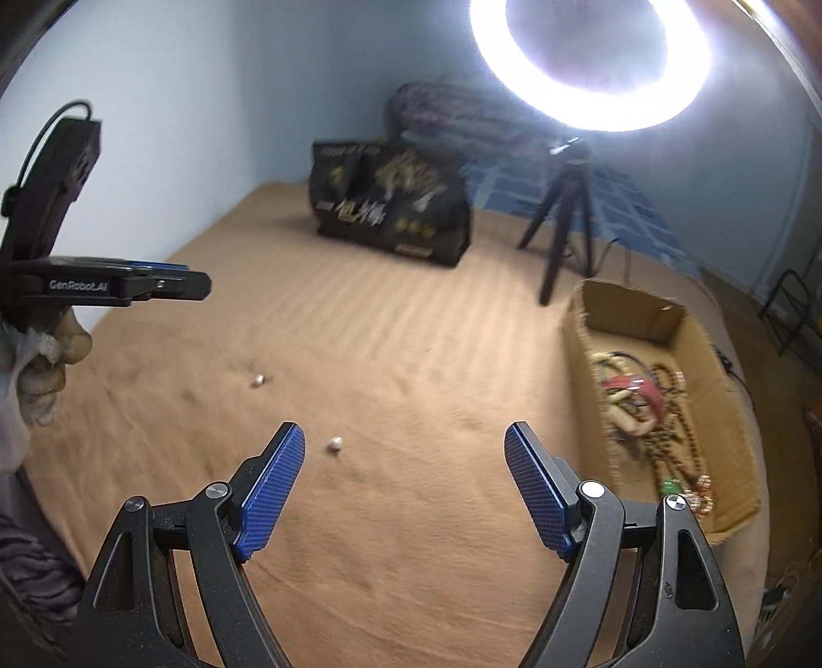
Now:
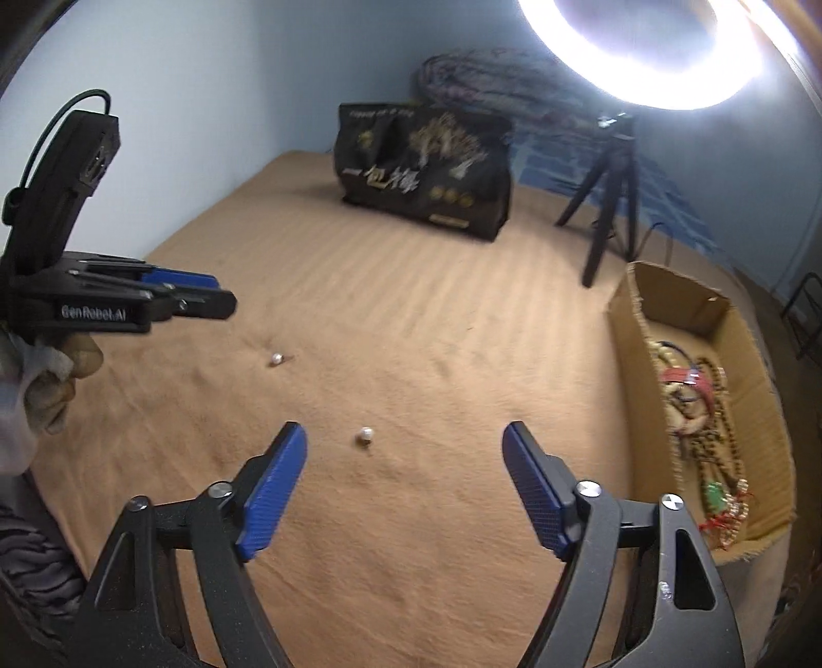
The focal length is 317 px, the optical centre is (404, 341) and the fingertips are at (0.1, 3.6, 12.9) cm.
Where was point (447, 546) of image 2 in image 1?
[408, 539]
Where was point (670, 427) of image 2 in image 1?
[609, 431]
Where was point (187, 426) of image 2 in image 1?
[180, 440]
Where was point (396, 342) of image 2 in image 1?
[362, 364]
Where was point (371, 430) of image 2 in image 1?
[340, 439]
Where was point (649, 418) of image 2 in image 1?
[590, 424]
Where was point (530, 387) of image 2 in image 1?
[483, 399]
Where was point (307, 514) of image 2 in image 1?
[287, 513]
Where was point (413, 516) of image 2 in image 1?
[378, 513]
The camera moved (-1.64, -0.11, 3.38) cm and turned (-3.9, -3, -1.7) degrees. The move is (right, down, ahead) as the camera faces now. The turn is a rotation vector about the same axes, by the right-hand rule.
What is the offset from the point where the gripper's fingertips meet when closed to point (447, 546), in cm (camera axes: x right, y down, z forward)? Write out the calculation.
Match in image 1: (408, 539)
Lens distortion: too large to triangulate
Depth by eye ≈ 15.7 cm
Right of the camera ≈ 2.5 cm
Down from the camera ≈ 12.1 cm
Offset = (right, down, depth) − fingertips = (2.5, 12.1, 15.7) − (0.1, 3.6, 12.9) = (2.4, 8.5, 2.8) cm
Would closing now pinch that exact spot? no
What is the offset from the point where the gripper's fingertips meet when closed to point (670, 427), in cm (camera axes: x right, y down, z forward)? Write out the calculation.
Match in image 1: (609, 431)
Lens distortion: too large to triangulate
Depth by eye ≈ 13.0 cm
Right of the camera ≈ 15.4 cm
Down from the camera ≈ 5.0 cm
Offset = (right, down, depth) − fingertips = (15.4, 5.0, 13.0) − (0.1, 3.6, 12.9) = (15.3, 1.4, 0.1) cm
Would closing now pinch that exact spot? no
